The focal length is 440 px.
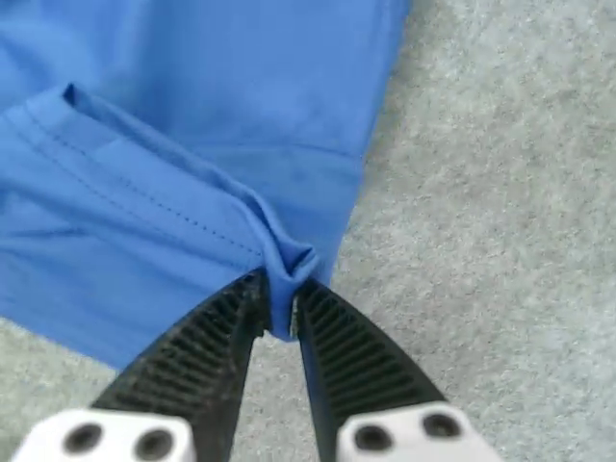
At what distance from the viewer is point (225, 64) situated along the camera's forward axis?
0.594ft

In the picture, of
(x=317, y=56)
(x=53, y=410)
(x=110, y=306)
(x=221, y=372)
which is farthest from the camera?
(x=53, y=410)

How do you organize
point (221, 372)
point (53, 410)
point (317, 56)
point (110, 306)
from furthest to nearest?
point (53, 410) → point (110, 306) → point (317, 56) → point (221, 372)

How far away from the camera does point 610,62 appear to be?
0.189 m

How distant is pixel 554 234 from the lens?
0.708 ft

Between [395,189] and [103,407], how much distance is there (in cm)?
15.4

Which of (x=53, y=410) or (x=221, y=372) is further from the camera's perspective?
(x=53, y=410)

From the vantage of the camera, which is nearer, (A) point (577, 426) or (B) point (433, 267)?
(B) point (433, 267)

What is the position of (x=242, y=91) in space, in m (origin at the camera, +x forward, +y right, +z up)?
(0.184, -0.026, 0.056)

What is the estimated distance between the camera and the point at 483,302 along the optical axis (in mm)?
227

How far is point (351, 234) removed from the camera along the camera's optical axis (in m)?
0.209

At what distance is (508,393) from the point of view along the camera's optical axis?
24.9 cm

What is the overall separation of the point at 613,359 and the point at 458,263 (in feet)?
0.381

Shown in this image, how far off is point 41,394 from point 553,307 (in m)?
0.272

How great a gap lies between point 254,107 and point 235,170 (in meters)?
0.028

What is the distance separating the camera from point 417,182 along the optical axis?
7.93 inches

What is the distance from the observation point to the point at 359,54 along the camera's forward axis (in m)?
0.178

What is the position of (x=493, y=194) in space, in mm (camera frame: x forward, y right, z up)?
(206, 90, 15)

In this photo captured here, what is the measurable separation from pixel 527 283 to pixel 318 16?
16.4cm

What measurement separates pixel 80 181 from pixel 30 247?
0.046 metres

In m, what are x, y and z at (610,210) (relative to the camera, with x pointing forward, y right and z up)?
(0.213, 0.150, 0.008)

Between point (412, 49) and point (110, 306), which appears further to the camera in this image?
point (110, 306)

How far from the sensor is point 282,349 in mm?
229
